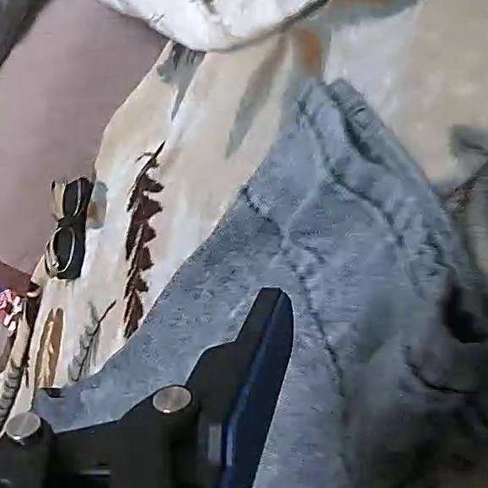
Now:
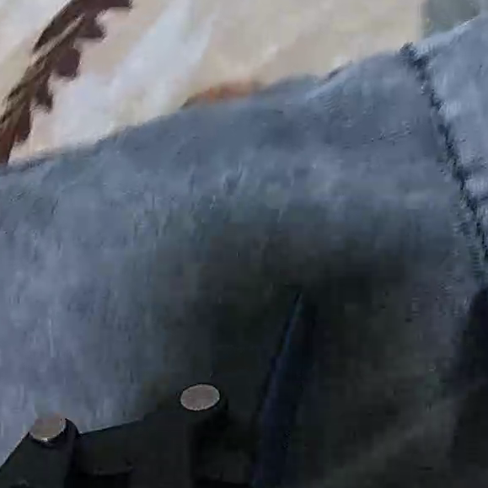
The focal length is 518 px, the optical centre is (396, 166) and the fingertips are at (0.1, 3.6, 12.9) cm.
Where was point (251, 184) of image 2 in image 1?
[219, 288]
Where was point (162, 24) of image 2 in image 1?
[178, 213]
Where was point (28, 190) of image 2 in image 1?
[142, 340]
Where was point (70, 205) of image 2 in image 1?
[157, 335]
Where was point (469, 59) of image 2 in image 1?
[266, 176]
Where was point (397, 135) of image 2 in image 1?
[253, 234]
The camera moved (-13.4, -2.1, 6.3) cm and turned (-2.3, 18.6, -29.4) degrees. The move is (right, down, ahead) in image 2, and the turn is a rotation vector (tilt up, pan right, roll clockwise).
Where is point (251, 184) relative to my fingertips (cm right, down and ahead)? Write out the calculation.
In image 1: (219, 288)
Lens distortion: too large to triangulate
Estimated depth ≈ 13.5 cm
Right of the camera = (x - centre x) · depth / focal length = (251 - 396) · 13.5 / 518 = -3.8 cm
Down from the camera = (y - centre y) · depth / focal length = (184 - 166) · 13.5 / 518 = 0.5 cm
Offset = (right, down, depth) - fingertips = (-3.8, 0.5, 13.5) - (0.1, 3.6, 12.9) = (-3.9, -3.1, 0.6) cm
Between the fingers? no
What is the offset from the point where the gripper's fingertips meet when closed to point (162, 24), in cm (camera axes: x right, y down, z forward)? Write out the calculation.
In image 1: (178, 213)
Lens distortion: noticeable, but triangulation still works here
With the camera's turn undone = (178, 213) rotated by (2.3, -18.6, 29.4) degrees = (-41, 13)
Parallax in x = -41 - 162 = -203 px
Pixels from centre = -41 - 396 = -437 px
Depth = (focal length · move right - pixels from centre · move ahead) / parallax = (518 · (-13.4) - (-437) · 6.3) / (-203) = (-6941.2 - (-2753.1)) / (-203) = -4188.1 / (-203) = 20.6 cm
Right of the camera ≈ -10.4 cm
Down from the camera ≈ -6.3 cm
Offset = (right, down, depth) - fingertips = (-10.4, -6.3, 20.6) - (0.1, 3.6, 12.9) = (-10.5, -9.9, 7.7) cm
Between the fingers? no
